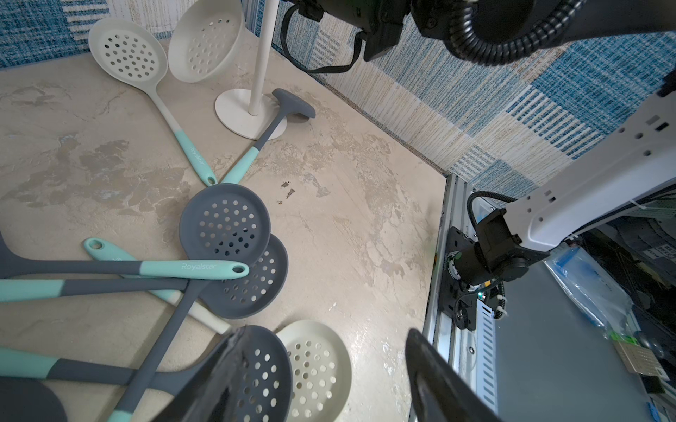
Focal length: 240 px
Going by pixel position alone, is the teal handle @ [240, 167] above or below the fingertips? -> above
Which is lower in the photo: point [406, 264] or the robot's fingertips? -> the robot's fingertips
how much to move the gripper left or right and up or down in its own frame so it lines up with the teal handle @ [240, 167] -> 13.7 cm left / 3.4 cm down
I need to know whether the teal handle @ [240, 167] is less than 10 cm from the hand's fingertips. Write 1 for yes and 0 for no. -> 0
